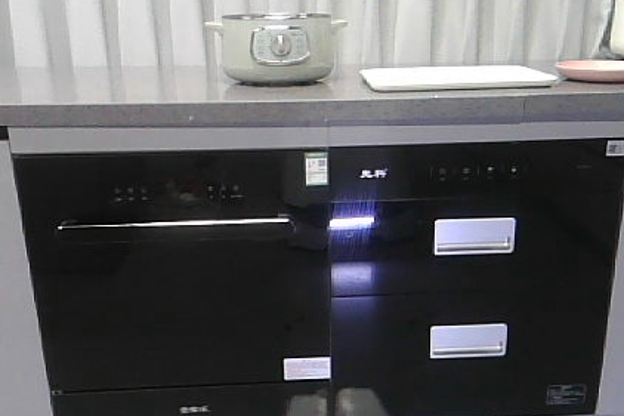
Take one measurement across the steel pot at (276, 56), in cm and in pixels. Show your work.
Actual size ≈ 13.4 cm
Opposite edges: (276, 14), (276, 83)
Apparent size = 83 - 14 = 69 px
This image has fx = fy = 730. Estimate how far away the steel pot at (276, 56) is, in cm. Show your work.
Distance from the camera = focal length * actual size / apparent size = 730 * 13.4 / 69 = 141.8 cm
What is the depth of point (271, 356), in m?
1.527
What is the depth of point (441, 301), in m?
1.511
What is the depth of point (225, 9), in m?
1.872
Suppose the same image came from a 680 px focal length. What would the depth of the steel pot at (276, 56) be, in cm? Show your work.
Distance from the camera = focal length * actual size / apparent size = 680 * 13.4 / 69 = 132.1 cm
